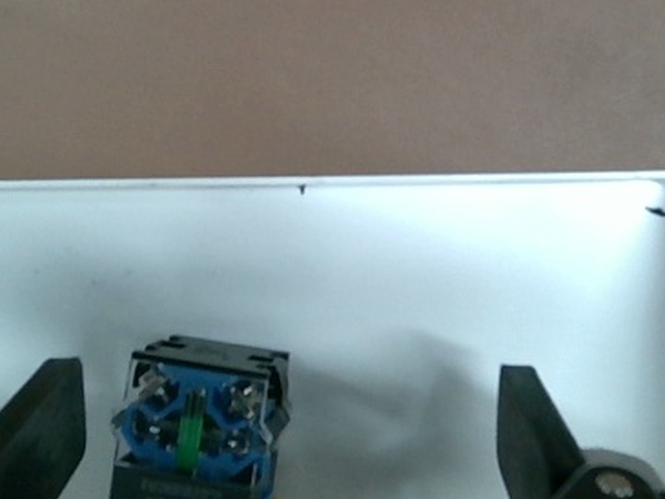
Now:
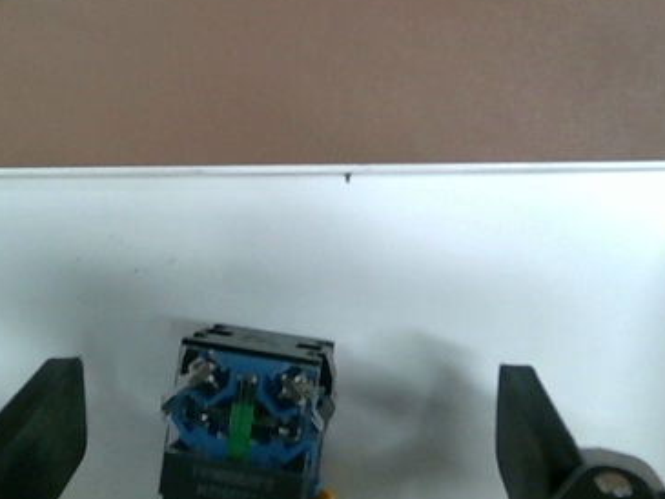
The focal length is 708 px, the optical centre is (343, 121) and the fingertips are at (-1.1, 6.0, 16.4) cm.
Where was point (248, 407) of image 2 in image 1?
[197, 420]
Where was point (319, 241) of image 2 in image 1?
[272, 253]
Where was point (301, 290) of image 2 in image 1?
[261, 299]
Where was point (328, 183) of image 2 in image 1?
[283, 194]
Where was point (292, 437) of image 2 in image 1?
[241, 450]
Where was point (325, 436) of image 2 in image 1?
[278, 447]
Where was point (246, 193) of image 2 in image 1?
[199, 206]
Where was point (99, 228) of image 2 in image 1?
[53, 242]
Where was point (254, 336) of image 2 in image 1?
[207, 347]
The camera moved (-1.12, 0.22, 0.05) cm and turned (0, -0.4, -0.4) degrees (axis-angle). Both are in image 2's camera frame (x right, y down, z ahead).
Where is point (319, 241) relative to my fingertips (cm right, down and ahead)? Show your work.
Match in image 1: (272, 253)
Lens distortion: small
Corrected for the turn = (272, 253) rotated by (0, 0.4, 0.4) degrees = (276, 252)
Parallax in x = 276 - 319 = -43 px
Pixels from centre = 276 - 343 = -67 px
Depth = (focal length * move right - pixels from centre * move ahead) / parallax = (708 * (-1.12) - (-67) * 0.05) / (-43) = (-792.96 - (-3.35)) / (-43) = -789.61 / (-43) = 18.4 cm
Right of the camera = (x - centre x) * depth / focal length = (319 - 343) * 18.4 / 708 = -0.6 cm
Down from the camera = (y - centre y) * depth / focal length = (241 - 121) * 18.4 / 708 = 3.1 cm
Offset = (right, down, depth) - fingertips = (-0.6, 3.1, 18.4) - (-1.1, 6.0, 16.4) = (0.5, -2.9, 2.0) cm
Is that point where the fingertips would close? no
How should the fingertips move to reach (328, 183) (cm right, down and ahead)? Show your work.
Match in image 1: (283, 194)
Lens distortion: small
Corrected for the turn = (283, 194) rotated by (0, 0.4, 0.4) degrees = (287, 194)
Parallax in x = 287 - 328 = -41 px
Pixels from centre = 287 - 343 = -56 px
Depth = (focal length * move right - pixels from centre * move ahead) / parallax = (708 * (-1.12) - (-56) * 0.05) / (-41) = (-792.96 - (-2.8)) / (-41) = -790.16 / (-41) = 19.3 cm
Right of the camera = (x - centre x) * depth / focal length = (328 - 343) * 19.3 / 708 = -0.4 cm
Down from the camera = (y - centre y) * depth / focal length = (183 - 121) * 19.3 / 708 = 1.7 cm
Offset = (right, down, depth) - fingertips = (-0.4, 1.7, 19.3) - (-1.1, 6.0, 16.4) = (0.7, -4.3, 2.9) cm
Is that point where the fingertips would close? no
